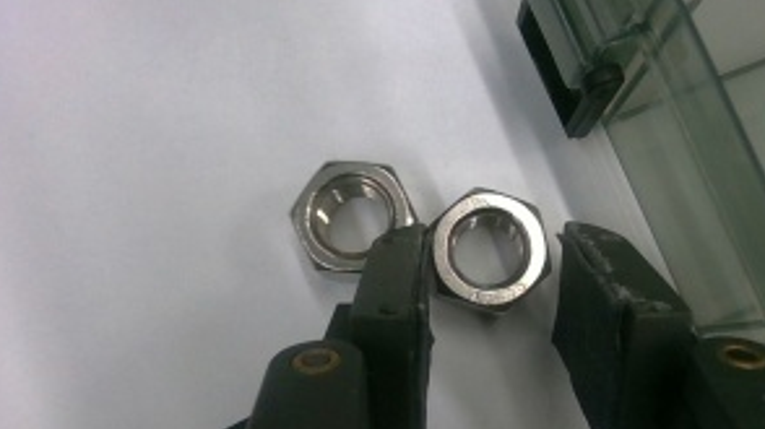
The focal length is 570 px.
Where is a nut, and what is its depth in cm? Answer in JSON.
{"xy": [485, 206], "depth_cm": 9.4}
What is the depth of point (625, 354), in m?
0.071
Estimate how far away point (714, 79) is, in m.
0.074
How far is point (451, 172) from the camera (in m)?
0.114
